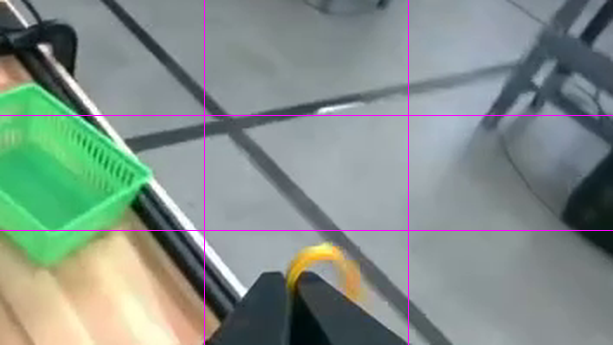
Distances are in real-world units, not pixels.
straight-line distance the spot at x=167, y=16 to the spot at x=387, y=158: 4.0 ft
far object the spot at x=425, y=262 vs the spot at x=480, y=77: the spot at x=480, y=77
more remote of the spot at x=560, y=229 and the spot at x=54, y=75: the spot at x=560, y=229
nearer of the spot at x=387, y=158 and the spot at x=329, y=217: the spot at x=329, y=217
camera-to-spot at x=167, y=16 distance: 8.7 ft
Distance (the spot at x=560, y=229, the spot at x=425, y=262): 2.7 ft
